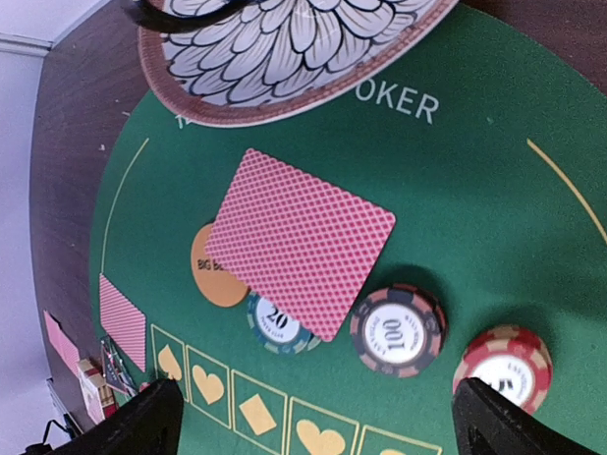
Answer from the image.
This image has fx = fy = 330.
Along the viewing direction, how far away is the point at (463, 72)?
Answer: 0.113m
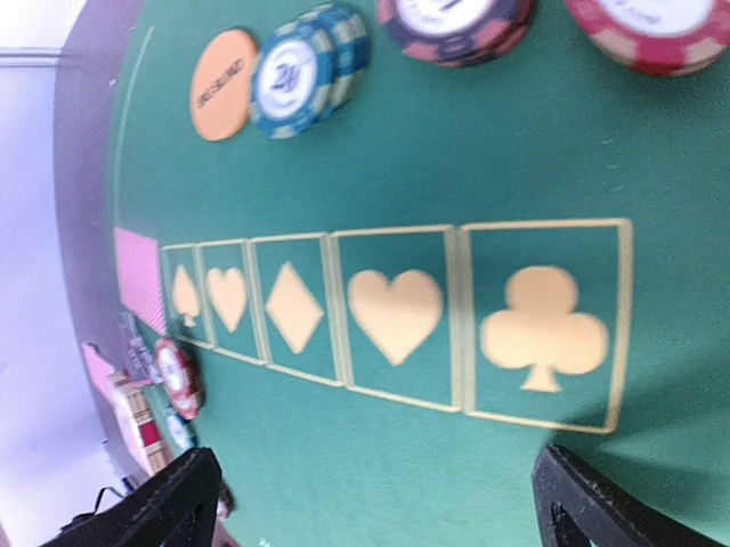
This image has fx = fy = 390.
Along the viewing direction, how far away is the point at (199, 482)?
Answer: 0.084m
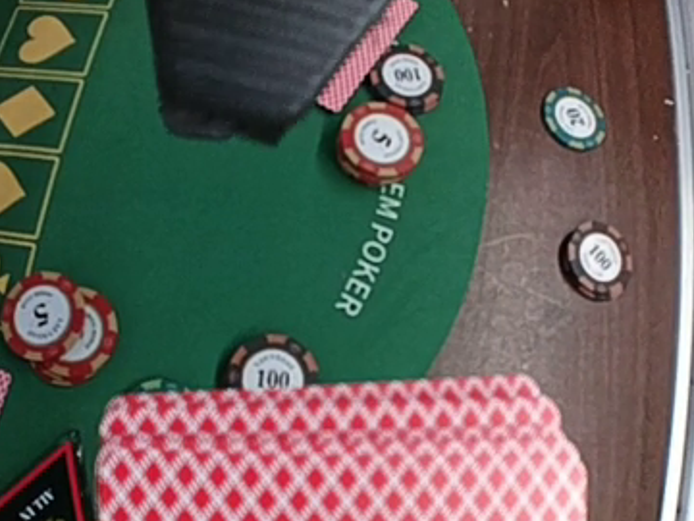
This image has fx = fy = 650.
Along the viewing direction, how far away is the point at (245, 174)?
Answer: 0.309m
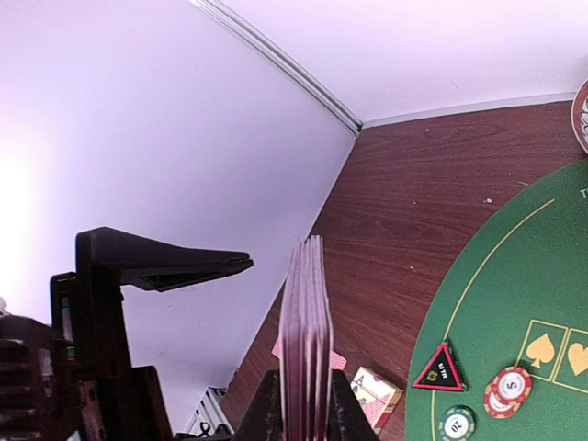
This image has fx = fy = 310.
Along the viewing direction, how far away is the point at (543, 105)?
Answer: 0.343m
